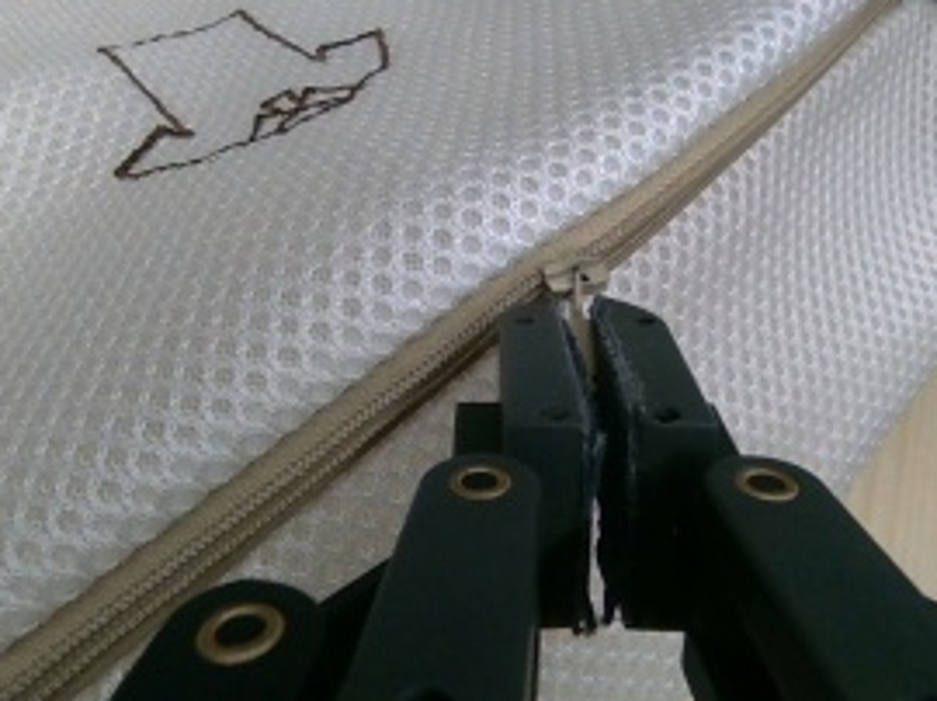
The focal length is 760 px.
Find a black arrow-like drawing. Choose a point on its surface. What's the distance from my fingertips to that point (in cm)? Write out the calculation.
Where the fingertips would meet: at (574, 366), depth ~ 11.4 cm
Black arrow-like drawing: at (230, 81), depth ~ 16.6 cm
Forward = object depth - fingertip depth = 16.6 - 11.4 = 5.2 cm
Right of the fingertips ~ -7.1 cm
Down from the fingertips ~ -5.9 cm
Straight-line distance = sqrt(forward**2 + right**2 + down**2) = sqrt(5.2**2 + (-7.1)**2 + (-5.9)**2) = 10.6 cm
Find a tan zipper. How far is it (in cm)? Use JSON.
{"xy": [57, 657], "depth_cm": 8.5}
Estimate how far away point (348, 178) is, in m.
0.114
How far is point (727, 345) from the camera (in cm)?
12.4
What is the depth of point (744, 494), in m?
0.067
